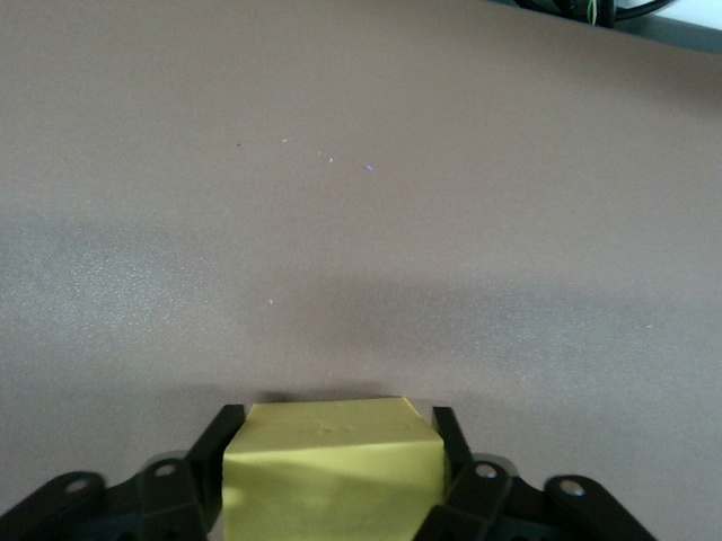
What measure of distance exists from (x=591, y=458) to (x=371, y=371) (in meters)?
0.107

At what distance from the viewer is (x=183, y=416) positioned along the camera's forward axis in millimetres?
175

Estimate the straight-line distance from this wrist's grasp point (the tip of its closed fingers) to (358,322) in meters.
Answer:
0.047

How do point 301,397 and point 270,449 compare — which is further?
point 301,397

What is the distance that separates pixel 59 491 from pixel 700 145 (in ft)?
0.916

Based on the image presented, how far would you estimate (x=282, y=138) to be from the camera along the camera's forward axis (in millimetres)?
185

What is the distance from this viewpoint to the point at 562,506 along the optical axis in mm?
97

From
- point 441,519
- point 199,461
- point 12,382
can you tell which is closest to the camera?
point 441,519

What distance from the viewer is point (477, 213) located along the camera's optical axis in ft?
0.633

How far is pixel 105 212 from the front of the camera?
0.175m

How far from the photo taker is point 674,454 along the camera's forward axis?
0.198 meters

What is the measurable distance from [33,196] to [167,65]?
0.248ft

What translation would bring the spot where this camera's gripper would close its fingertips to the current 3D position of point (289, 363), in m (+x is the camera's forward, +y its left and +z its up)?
(0.016, 0.021, 0.026)

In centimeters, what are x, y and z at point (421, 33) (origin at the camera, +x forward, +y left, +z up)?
(19.5, -2.5, 10.9)

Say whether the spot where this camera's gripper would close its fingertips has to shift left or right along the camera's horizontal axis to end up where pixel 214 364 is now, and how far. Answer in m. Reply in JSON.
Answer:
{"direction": "left", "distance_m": 0.050}

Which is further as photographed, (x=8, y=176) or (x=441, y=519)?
(x=8, y=176)

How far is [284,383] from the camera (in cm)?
18.0

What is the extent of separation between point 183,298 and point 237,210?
0.042 meters

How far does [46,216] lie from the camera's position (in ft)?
0.567

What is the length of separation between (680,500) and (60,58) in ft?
1.080

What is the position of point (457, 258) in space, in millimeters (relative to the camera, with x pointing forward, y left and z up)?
(191, -40, 7)

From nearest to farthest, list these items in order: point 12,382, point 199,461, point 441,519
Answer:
1. point 441,519
2. point 199,461
3. point 12,382

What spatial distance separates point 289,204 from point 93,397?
109 mm

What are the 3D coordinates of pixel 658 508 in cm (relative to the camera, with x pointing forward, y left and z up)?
(19.6, -13.2, -10.5)

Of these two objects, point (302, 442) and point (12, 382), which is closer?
point (302, 442)

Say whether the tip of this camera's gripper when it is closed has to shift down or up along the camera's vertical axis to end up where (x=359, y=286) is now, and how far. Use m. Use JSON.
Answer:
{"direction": "up", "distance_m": 0.057}

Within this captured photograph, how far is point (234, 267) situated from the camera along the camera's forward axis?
7.08 inches
